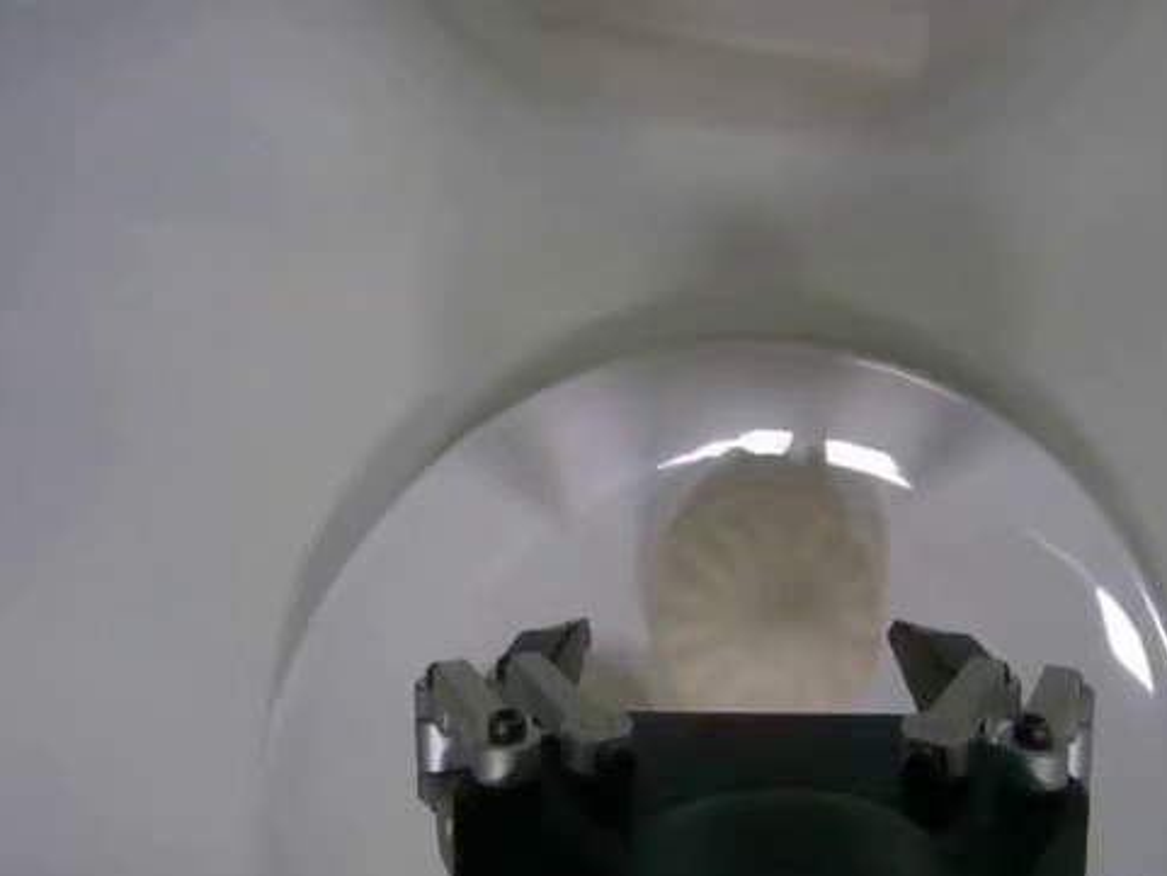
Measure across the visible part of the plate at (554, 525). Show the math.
Actual span ~ 28.9 cm
Opposite edges: (314, 617), (1165, 617)
Apparent span = 1165 - 314 = 851 px
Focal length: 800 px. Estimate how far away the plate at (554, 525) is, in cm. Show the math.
Depth = focal length * actual span / apparent span = 800 * 28.9 / 851 = 27.2 cm
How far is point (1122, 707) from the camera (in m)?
0.29
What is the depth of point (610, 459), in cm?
25.8
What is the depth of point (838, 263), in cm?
28.4
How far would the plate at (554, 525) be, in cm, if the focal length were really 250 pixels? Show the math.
Depth = focal length * actual span / apparent span = 250 * 28.9 / 851 = 8.5 cm
